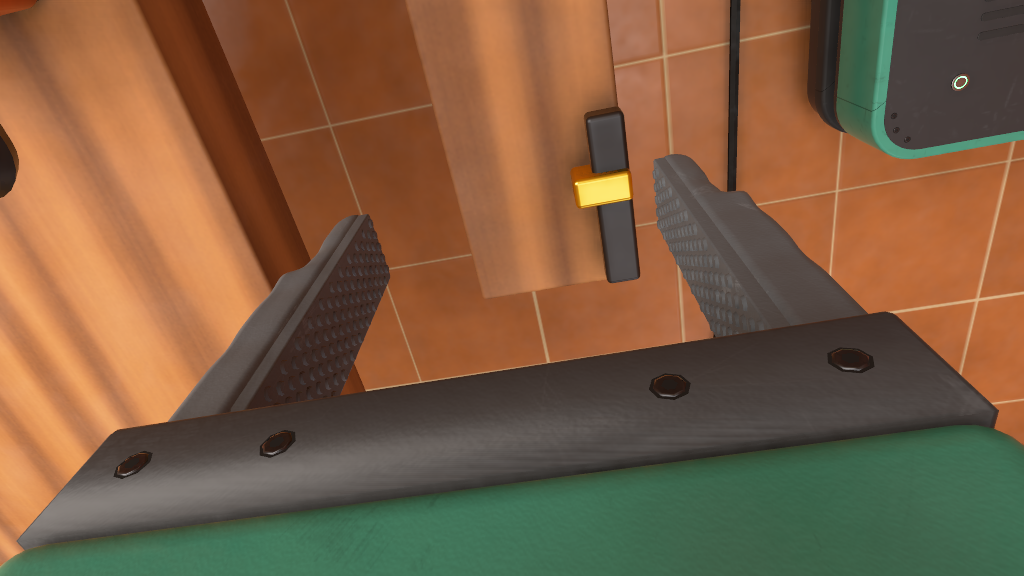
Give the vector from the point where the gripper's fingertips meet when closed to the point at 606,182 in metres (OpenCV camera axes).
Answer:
(0.034, -0.017, 0.026)

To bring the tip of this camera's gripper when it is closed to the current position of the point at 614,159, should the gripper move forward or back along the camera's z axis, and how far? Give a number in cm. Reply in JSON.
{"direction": "forward", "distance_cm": 2.6}

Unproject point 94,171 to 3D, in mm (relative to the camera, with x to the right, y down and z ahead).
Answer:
(-179, -50, 243)

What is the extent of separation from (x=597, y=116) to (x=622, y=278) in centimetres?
6.7

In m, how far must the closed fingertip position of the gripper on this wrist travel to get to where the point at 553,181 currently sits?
0.054

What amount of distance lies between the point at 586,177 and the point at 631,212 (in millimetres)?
24

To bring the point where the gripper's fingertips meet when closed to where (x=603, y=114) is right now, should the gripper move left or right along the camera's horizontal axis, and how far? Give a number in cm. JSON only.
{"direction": "right", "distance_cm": 3.2}

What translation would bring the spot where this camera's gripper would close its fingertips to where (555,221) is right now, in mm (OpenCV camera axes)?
(18, -6, 55)

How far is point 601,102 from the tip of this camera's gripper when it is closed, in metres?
0.066

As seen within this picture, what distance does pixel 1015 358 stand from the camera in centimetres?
124.8

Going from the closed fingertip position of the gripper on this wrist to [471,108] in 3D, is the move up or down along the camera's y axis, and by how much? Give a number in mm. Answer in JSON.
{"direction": "up", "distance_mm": 47}

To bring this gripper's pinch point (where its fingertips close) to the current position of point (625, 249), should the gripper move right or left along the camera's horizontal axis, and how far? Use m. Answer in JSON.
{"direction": "right", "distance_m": 0.045}

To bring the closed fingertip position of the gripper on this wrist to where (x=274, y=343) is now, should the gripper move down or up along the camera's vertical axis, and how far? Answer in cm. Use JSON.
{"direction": "down", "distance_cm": 3.4}

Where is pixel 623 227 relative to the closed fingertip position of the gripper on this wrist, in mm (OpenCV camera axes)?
(43, -2, 40)

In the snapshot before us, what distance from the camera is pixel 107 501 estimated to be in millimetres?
71

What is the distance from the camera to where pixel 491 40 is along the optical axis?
0.205 m

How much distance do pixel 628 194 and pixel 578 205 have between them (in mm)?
19

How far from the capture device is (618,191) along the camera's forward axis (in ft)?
0.697

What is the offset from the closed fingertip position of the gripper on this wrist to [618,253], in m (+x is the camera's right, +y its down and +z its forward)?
(0.042, 0.008, 0.045)

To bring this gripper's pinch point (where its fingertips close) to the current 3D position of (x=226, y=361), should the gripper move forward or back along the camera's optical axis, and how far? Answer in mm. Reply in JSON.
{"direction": "back", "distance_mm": 67}
